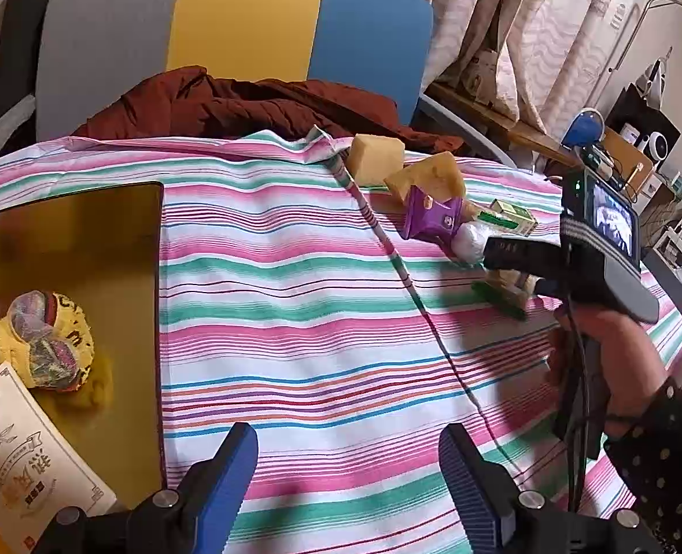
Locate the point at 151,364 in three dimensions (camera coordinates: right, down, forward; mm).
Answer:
(-116, 49, 190)

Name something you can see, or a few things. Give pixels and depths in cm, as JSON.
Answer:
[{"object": "gold tray", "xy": [65, 252], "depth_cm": 23.3}]

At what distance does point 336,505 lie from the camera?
155mm

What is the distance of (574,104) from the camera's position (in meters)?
1.417

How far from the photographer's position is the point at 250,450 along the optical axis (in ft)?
0.341

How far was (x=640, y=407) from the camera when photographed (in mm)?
154

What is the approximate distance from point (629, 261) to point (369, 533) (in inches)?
10.30

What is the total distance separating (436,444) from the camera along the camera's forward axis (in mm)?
192

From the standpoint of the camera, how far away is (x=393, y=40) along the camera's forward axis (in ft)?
2.955

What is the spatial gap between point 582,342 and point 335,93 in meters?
0.573

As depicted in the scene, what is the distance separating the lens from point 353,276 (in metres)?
0.284

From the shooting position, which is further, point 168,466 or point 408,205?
point 408,205

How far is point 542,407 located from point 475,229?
18.7cm

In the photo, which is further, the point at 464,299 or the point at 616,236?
the point at 464,299

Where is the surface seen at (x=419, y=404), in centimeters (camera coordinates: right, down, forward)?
(5.0, 8.0, 21.1)

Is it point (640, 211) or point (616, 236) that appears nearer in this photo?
point (616, 236)

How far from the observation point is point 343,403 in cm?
20.1

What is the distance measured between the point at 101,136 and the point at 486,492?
58.5 cm
